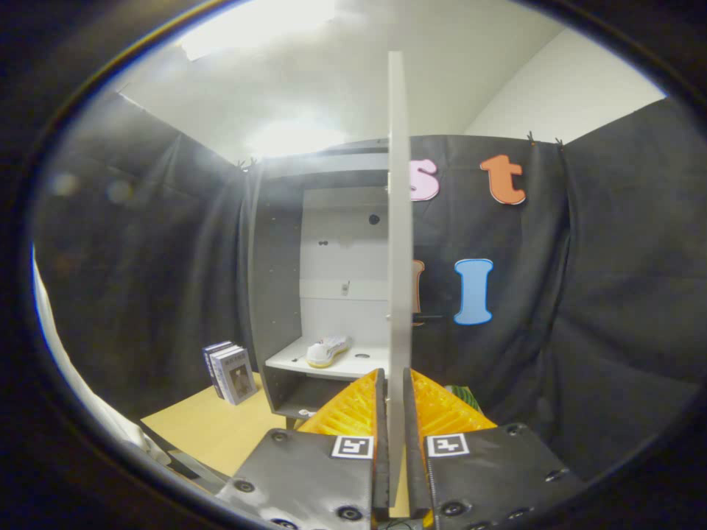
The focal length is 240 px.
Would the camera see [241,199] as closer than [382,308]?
No

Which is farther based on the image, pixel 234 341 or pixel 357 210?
pixel 234 341

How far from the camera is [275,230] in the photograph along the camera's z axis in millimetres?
675

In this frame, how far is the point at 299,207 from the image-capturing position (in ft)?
2.729

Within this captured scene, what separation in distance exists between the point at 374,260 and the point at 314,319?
1.061ft

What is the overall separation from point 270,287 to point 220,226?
71.7 cm

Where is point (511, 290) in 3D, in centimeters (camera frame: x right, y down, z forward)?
(62.2, 11.3, 80.7)

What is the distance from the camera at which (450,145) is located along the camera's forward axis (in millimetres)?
898

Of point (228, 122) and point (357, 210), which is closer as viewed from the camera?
point (357, 210)

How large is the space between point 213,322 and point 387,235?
36.61 inches

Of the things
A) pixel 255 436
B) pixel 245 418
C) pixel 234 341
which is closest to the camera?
pixel 255 436

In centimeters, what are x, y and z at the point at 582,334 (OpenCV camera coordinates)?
(85.5, 30.2, 56.4)

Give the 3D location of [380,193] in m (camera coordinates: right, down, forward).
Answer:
(0.088, -0.292, 0.817)

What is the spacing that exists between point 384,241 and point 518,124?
50.75 inches

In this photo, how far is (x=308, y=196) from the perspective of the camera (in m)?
0.866

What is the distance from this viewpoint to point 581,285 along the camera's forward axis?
1.995 feet

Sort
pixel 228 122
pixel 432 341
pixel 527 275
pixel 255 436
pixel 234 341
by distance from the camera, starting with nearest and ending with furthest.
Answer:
pixel 255 436 → pixel 527 275 → pixel 432 341 → pixel 234 341 → pixel 228 122

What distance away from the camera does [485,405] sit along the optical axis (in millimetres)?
846

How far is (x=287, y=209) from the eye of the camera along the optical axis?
744 mm

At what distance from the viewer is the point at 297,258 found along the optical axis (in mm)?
838

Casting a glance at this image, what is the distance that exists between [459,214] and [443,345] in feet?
2.054

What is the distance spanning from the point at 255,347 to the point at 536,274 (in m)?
1.009

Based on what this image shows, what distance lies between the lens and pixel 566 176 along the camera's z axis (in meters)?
0.674
